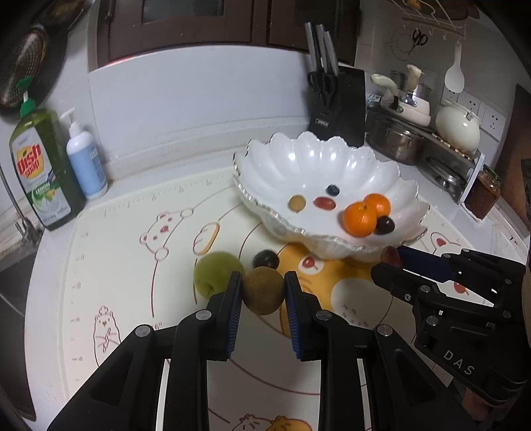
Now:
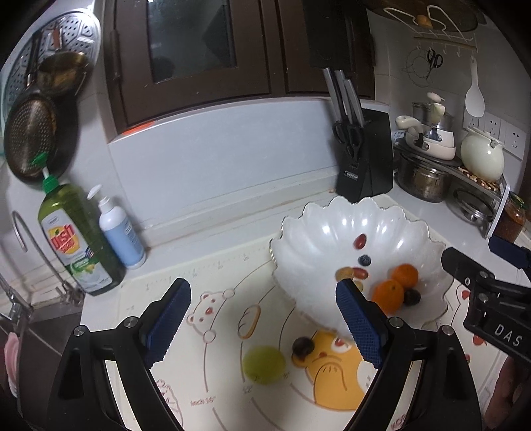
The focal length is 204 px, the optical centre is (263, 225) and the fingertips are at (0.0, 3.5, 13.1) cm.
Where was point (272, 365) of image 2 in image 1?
[228, 271]
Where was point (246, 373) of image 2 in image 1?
[198, 286]
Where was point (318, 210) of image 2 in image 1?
[285, 140]
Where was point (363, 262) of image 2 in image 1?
[331, 191]
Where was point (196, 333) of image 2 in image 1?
[148, 252]
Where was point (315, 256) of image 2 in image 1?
[279, 179]
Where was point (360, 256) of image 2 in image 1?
[328, 186]
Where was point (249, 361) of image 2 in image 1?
[201, 270]
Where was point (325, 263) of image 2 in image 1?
[289, 187]
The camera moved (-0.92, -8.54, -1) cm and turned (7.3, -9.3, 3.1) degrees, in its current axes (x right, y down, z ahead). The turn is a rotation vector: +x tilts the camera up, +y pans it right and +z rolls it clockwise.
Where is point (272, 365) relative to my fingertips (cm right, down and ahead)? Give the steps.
Same point in image 1: (228, 271)
Lens distortion: too large to triangulate
Estimated depth ~ 17.9 cm
Right of the camera ~ 1.0 cm
Down from the camera ~ 14.8 cm
From the fingertips = (right, down, depth) - fingertips = (1.0, 14.8, 17.9) - (0.0, 3.5, 13.1) = (1.0, 11.3, 4.8) cm
Between the fingers? no
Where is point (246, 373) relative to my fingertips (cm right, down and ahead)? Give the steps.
Same point in image 1: (198, 286)
Lens distortion: too large to triangulate
Estimated depth ~ 18.1 cm
Right of the camera ~ -1.8 cm
Down from the camera ~ 16.2 cm
From the fingertips = (right, down, depth) - fingertips = (-1.8, 16.2, 18.1) - (0.0, 3.5, 13.1) = (-1.8, 12.7, 5.0) cm
Between the fingers? no
